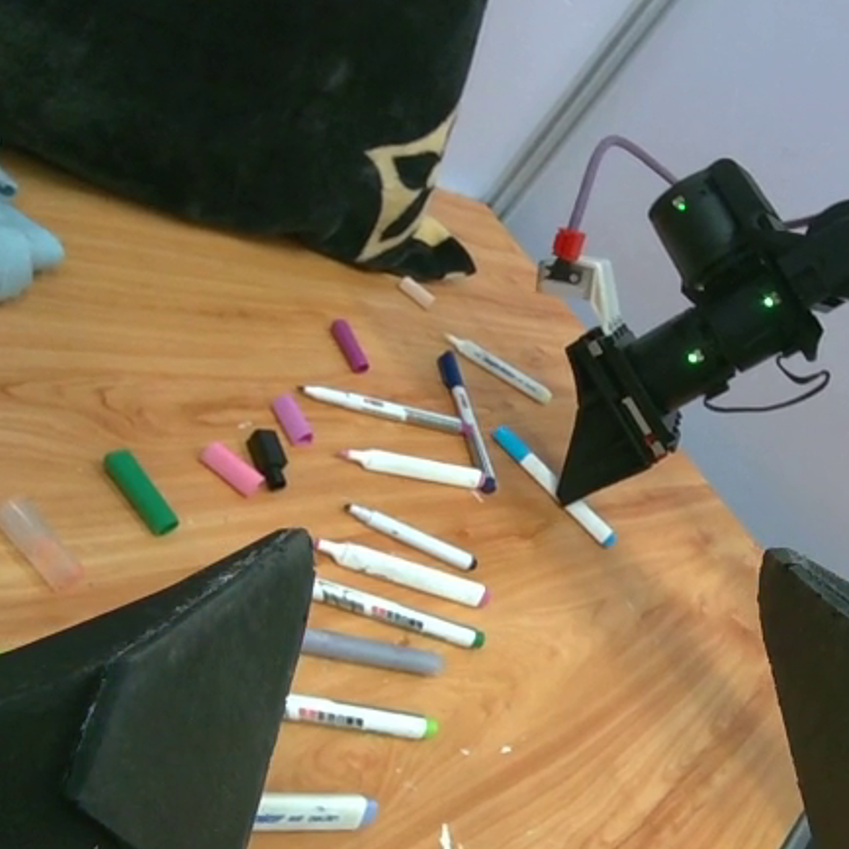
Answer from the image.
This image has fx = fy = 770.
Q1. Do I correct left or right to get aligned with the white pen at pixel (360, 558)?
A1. left

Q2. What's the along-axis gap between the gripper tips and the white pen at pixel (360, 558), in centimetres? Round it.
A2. about 13 centimeters

